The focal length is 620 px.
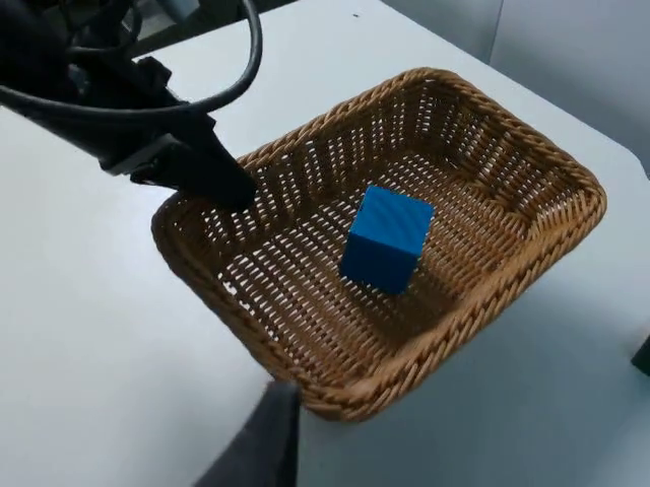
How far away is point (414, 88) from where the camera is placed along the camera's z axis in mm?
507

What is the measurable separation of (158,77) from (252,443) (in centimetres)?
30.1

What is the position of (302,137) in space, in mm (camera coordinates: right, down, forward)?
(-16, -90, 450)

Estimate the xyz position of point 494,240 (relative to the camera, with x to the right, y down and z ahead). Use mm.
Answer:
(131, -16, 479)

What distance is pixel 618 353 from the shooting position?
504 millimetres

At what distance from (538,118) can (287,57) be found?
0.314 m

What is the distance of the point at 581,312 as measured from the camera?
1.740 feet

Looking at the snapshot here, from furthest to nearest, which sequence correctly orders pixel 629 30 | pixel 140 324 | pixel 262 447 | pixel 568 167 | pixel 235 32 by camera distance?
pixel 235 32 > pixel 629 30 > pixel 140 324 > pixel 568 167 > pixel 262 447

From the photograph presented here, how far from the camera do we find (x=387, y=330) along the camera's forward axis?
0.433m

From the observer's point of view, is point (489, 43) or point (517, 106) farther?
point (489, 43)

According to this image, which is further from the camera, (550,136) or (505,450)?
(550,136)

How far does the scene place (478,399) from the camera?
474 mm

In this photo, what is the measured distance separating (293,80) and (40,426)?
18.96 inches

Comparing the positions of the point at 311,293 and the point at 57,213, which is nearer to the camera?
the point at 311,293

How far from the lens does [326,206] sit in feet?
1.675

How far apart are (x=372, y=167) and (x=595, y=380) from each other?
0.247 m

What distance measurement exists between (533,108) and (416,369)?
1.642 feet

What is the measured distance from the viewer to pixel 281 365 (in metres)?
0.338

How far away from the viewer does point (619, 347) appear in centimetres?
50.8

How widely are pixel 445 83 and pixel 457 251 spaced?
0.137 meters

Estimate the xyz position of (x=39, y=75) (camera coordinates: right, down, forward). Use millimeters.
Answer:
(-132, -86, 289)

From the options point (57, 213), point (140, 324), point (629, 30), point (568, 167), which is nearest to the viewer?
point (568, 167)

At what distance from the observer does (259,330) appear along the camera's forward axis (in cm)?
34.9
